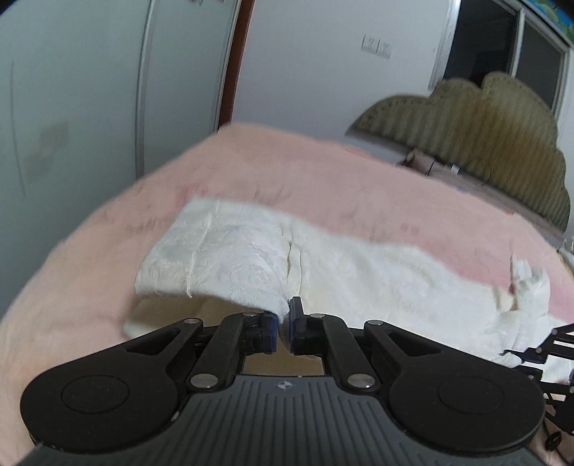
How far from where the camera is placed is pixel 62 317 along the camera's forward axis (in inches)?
6.01

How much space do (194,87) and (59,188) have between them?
84.7cm

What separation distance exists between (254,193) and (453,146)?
1.57m

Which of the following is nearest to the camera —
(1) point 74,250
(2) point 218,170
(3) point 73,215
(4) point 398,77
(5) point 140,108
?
(1) point 74,250

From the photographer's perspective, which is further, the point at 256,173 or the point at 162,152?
the point at 162,152

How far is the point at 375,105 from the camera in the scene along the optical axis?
1.36 meters

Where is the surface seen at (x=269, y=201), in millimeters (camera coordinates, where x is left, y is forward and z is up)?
(19, 376, 56)

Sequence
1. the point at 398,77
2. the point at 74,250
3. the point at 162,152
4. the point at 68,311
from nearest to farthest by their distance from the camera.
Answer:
1. the point at 68,311
2. the point at 74,250
3. the point at 162,152
4. the point at 398,77

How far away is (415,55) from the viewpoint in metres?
1.17

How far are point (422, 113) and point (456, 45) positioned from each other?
0.60 m

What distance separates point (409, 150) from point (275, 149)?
1247 mm

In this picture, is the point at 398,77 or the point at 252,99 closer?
the point at 398,77

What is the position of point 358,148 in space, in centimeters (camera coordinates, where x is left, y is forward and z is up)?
(-46.6, 155.2, 57.6)

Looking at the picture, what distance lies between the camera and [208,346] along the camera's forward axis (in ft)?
0.26

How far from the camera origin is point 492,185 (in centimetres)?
142.3

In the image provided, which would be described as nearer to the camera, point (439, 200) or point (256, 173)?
point (256, 173)

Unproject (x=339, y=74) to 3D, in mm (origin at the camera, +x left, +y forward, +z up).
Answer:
(-334, 1340, 990)

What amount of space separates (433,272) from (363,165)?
437mm

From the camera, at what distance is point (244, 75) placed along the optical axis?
1.43 meters

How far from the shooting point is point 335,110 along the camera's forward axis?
146.3 centimetres

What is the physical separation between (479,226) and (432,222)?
0.718ft

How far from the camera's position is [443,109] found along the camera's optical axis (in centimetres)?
125.6

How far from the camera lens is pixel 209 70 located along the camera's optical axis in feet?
3.78
